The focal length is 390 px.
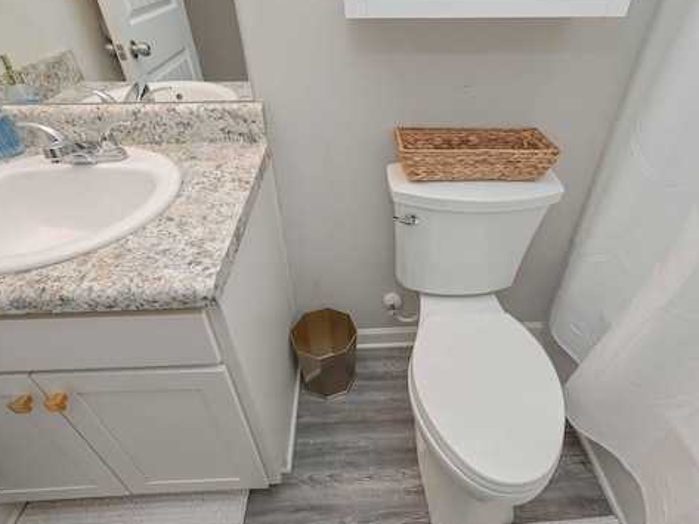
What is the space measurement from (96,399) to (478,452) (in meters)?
0.75

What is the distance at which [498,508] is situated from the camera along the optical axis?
1.00m

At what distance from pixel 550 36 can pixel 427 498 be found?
1.24m

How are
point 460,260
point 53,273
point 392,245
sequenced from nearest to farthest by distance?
point 53,273
point 460,260
point 392,245

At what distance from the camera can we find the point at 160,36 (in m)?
0.95

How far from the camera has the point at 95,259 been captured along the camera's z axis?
0.67m

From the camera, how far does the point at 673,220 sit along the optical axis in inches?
30.5

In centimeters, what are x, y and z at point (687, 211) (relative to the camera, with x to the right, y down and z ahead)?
(70, -10, 74)

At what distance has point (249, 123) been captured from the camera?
975mm

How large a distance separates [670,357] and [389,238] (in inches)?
29.9

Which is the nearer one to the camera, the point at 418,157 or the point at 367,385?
the point at 418,157

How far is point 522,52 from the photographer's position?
0.86 m

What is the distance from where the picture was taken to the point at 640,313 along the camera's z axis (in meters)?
0.77

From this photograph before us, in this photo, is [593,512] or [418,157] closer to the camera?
[418,157]

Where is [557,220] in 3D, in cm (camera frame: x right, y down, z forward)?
(65, -13, 115)

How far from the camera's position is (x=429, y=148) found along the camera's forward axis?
93cm

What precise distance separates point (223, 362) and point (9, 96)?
88cm

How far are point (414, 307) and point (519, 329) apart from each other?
0.47 meters

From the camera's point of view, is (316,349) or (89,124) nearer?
(89,124)

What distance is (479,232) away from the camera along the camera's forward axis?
982 millimetres

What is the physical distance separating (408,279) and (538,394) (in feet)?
1.48

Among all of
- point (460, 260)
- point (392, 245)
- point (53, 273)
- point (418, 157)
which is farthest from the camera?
point (392, 245)

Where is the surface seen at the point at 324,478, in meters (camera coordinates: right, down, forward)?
(-0.07, 0.65, 1.20)
